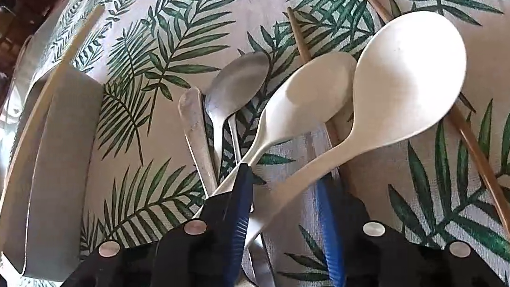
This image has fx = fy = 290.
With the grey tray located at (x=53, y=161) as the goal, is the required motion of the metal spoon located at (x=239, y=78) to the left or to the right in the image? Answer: left
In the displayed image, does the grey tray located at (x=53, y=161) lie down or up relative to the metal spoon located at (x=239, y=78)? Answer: down
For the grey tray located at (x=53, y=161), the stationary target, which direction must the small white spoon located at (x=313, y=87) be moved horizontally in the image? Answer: left
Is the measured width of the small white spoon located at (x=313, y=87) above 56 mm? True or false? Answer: false
